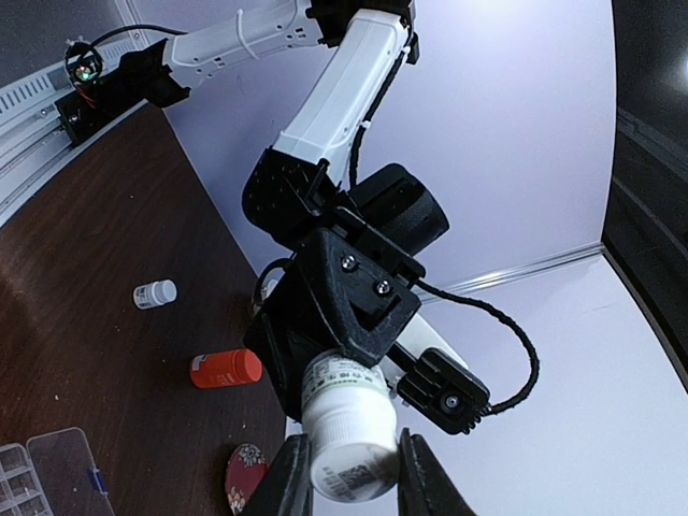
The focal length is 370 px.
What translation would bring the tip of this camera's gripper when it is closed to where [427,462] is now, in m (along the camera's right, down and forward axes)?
(0.016, -0.007, -0.019)

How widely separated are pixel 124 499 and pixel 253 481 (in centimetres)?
30.2

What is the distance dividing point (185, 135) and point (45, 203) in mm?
415

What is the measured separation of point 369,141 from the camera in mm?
715

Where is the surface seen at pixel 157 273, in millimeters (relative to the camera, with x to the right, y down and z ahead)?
(-290, 28, 500)

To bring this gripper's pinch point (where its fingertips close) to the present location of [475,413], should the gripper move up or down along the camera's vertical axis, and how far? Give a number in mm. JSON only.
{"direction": "down", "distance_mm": 36}

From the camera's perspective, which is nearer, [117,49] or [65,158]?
[65,158]

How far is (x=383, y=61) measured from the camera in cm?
29.9

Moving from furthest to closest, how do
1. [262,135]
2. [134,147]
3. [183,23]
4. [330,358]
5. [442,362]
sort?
1. [262,135]
2. [183,23]
3. [134,147]
4. [442,362]
5. [330,358]

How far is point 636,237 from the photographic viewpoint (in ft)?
6.080

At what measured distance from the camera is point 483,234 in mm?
881

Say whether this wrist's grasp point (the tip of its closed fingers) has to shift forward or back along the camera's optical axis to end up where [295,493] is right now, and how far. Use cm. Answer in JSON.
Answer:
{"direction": "back", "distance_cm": 2.4}

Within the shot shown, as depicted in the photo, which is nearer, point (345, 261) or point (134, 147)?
point (345, 261)

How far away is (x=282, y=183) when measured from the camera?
11.04 inches

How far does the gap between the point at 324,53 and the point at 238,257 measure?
1.516 ft

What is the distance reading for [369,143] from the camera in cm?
71.7

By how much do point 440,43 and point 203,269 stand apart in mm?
605

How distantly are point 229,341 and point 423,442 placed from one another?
636 mm

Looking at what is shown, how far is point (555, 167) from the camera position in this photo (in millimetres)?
751

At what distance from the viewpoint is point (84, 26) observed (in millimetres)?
375

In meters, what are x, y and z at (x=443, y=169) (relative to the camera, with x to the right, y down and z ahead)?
(0.204, -0.186, 0.760)

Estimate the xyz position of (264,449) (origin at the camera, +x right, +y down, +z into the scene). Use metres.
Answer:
(-0.171, 0.395, 0.656)

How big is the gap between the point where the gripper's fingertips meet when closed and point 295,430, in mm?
819

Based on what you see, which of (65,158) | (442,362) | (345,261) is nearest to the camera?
(345,261)

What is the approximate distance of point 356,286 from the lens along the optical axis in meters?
0.170

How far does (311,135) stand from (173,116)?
1.714ft
